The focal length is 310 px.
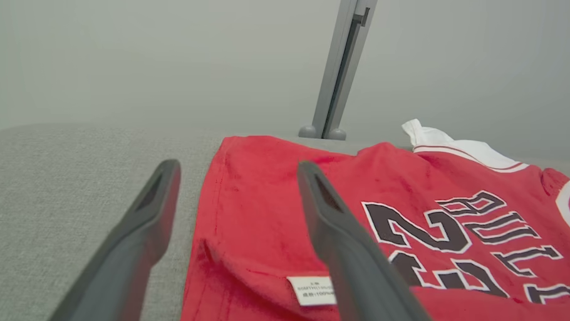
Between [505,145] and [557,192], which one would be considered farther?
[505,145]

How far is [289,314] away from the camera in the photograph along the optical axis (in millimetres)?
181

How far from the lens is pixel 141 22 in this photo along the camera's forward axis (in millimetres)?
587

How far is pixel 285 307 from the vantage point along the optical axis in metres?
0.175

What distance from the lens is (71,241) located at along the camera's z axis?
8.30 inches

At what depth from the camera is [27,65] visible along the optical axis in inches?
24.35

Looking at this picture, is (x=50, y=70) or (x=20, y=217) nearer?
(x=20, y=217)

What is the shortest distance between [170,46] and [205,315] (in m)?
0.589

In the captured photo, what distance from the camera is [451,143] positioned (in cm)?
40.2

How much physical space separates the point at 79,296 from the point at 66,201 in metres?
0.237

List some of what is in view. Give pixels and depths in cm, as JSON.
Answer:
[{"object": "garment", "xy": [412, 244], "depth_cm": 26.0}]

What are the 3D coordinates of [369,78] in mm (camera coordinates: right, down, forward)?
(184, -181, 687)

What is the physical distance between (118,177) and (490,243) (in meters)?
0.337

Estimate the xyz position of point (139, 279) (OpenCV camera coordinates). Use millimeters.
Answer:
(-34, 28, 69)

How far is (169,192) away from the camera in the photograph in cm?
8.7

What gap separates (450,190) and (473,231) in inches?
2.37

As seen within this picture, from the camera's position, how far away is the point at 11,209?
0.749 feet

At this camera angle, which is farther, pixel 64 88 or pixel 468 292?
pixel 64 88
